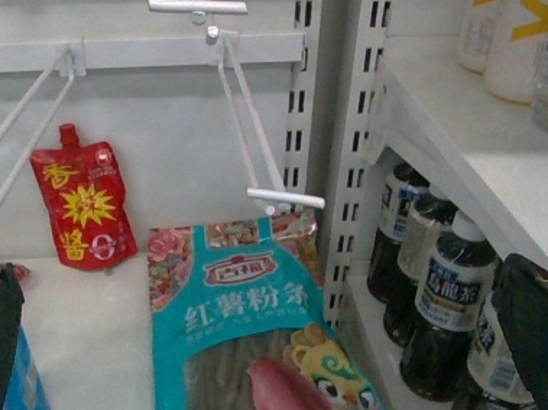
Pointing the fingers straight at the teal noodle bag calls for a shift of 1.7 inches right and 12.9 inches down.
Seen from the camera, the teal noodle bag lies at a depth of 18.9 inches.
